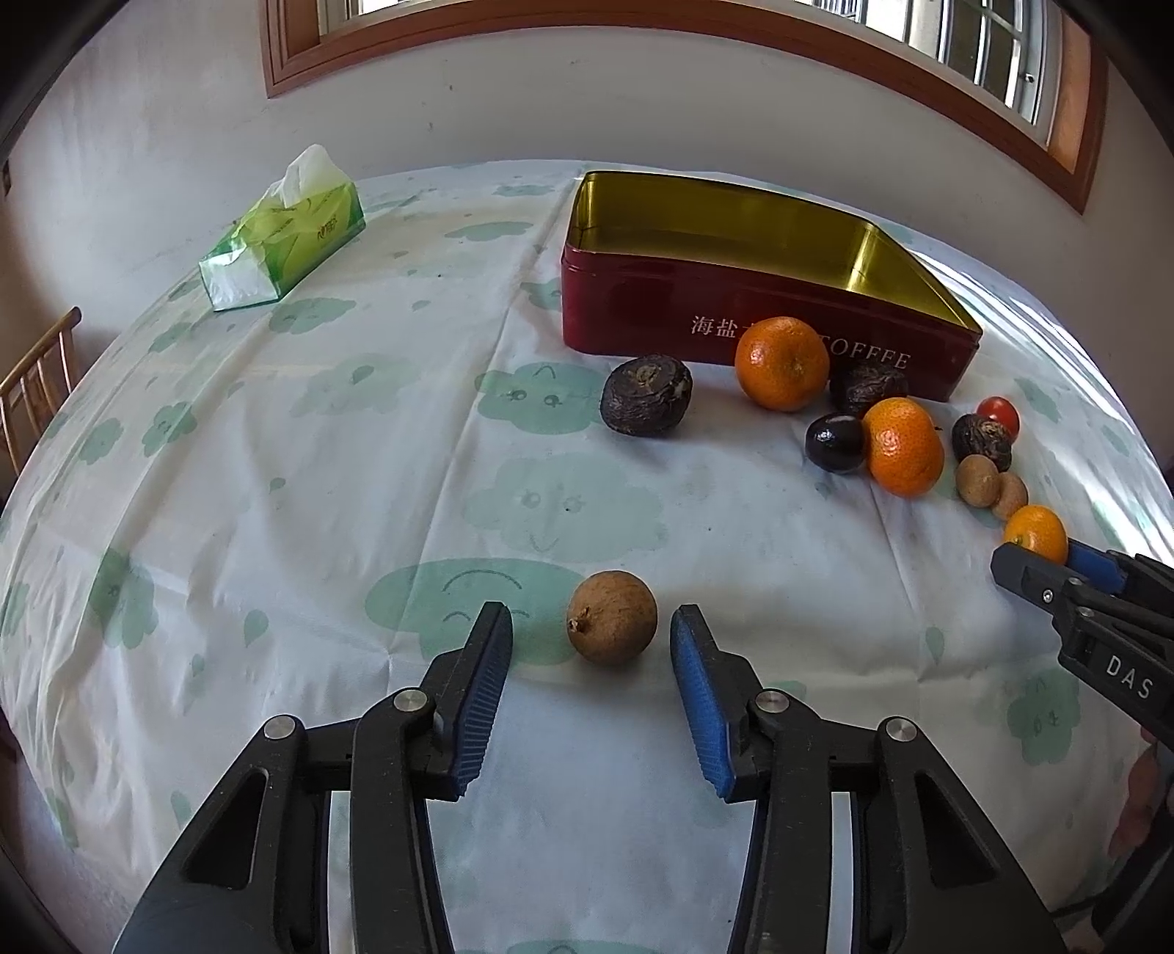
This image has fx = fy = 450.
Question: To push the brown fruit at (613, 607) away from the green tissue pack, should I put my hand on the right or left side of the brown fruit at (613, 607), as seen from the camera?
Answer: left

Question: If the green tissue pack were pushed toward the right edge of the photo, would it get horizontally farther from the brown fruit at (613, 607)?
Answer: no

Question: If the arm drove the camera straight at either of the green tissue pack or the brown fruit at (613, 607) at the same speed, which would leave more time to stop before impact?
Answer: the green tissue pack

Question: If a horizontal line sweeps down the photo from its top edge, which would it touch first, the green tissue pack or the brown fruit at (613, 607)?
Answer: the green tissue pack

